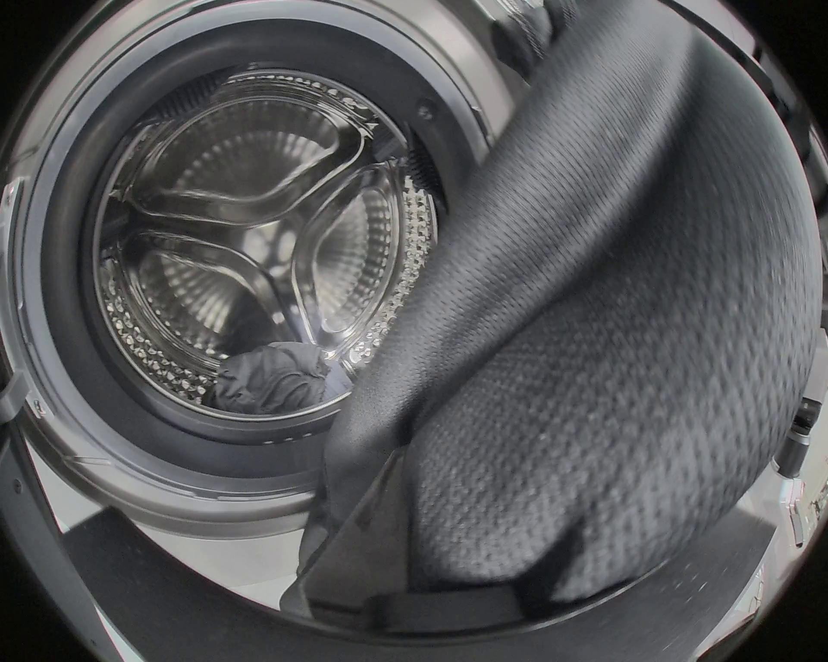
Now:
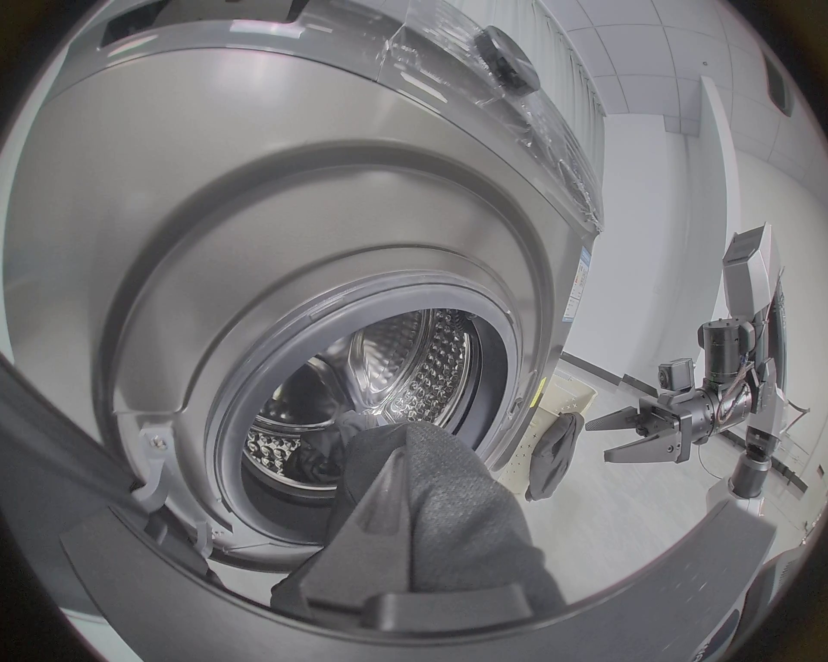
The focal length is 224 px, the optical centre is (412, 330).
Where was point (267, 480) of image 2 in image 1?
[127, 370]
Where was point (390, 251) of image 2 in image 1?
out of view
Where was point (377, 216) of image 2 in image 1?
out of view
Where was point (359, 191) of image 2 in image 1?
out of view
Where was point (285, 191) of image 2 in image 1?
out of view
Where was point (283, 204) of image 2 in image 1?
out of view
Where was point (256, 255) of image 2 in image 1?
out of view
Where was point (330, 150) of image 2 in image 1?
out of view
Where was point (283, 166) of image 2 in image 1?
out of view
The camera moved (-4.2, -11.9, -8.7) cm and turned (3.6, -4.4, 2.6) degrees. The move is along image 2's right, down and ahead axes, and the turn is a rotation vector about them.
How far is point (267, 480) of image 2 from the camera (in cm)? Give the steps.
Match in image 1: (127, 370)
Lens distortion: too large to triangulate
Depth ≈ 18.9 cm
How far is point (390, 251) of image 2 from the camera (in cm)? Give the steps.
Match in image 1: out of view, so can't triangulate
Depth ≈ 12.4 cm
